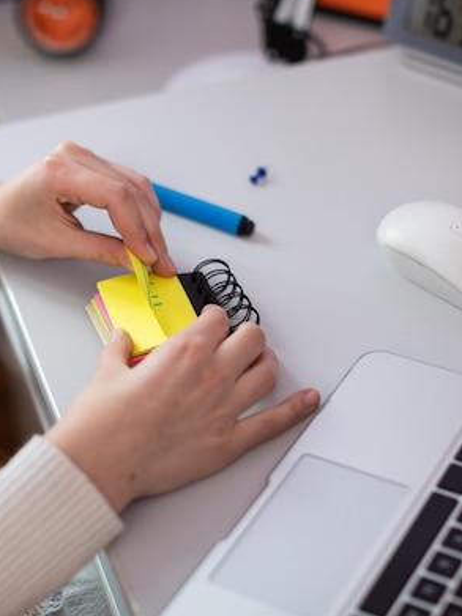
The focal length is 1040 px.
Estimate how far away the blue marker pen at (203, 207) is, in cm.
81.1
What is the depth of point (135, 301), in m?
0.726
